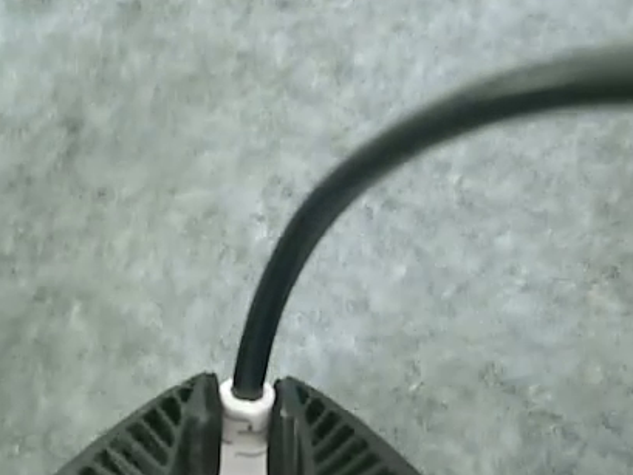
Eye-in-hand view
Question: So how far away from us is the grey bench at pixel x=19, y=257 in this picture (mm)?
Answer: ~205 millimeters

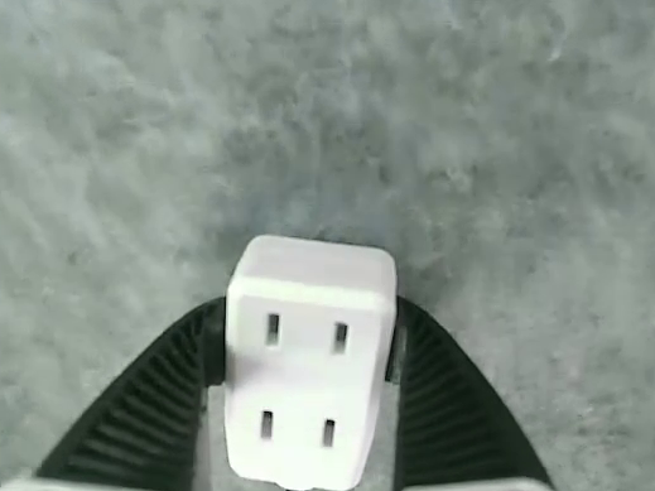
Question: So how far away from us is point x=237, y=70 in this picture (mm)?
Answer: ~99 millimeters

